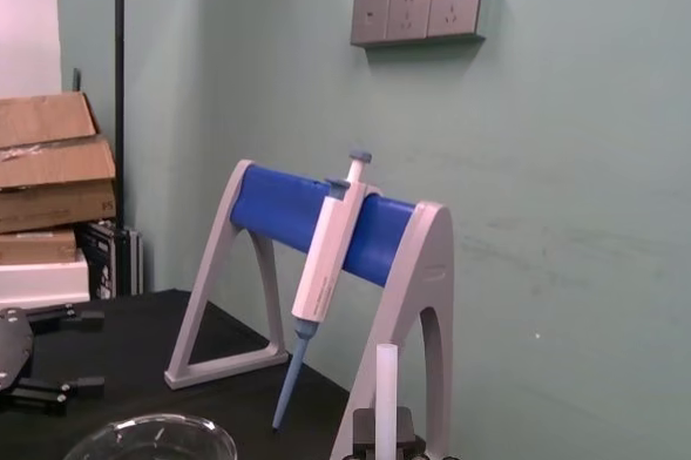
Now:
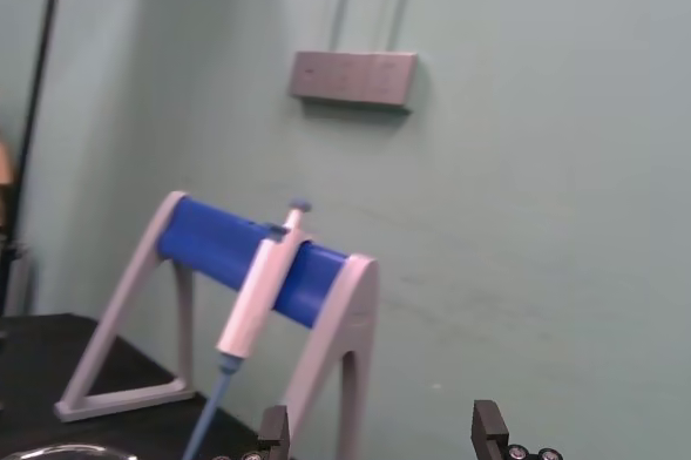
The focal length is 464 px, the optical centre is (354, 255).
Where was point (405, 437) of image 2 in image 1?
[506, 391]
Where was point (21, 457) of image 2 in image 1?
[117, 426]
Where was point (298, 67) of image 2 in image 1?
[358, 12]
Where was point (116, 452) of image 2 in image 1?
[197, 419]
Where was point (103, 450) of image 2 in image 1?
[185, 418]
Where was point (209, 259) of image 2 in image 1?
[279, 225]
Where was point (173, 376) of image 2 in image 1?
[267, 341]
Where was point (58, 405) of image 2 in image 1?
[166, 374]
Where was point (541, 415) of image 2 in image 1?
[663, 364]
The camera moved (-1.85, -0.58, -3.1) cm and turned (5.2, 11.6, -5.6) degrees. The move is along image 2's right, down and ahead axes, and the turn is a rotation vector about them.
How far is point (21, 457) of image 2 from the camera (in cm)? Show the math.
Same point in image 1: (117, 426)
Lens distortion: small
With the camera's turn undone = (117, 426) rotated by (-5.2, -11.6, 5.6) degrees = (-53, 471)
Parallax in x = -53 - 21 = -74 px
Pixels from centre = -53 - 354 = -407 px
Depth = (focal length * move right - pixels from centre * move ahead) / parallax = (464 * (-1.85) - (-407) * (-3.1)) / (-74) = (-858.4 - 1261.7) / (-74) = -2120.1 / (-74) = 28.6 cm
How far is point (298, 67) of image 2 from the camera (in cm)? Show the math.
Same point in image 1: (358, 12)
Lens distortion: small
With the camera's turn undone = (358, 12) rotated by (-5.2, -11.6, 5.6) degrees = (286, 58)
Parallax in x = 286 - 298 = -12 px
Pixels from centre = 286 - 354 = -68 px
Depth = (focal length * move right - pixels from centre * move ahead) / parallax = (464 * (-1.85) - (-68) * (-3.1)) / (-12) = (-858.4 - 210.8) / (-12) = -1069.2 / (-12) = 89.1 cm
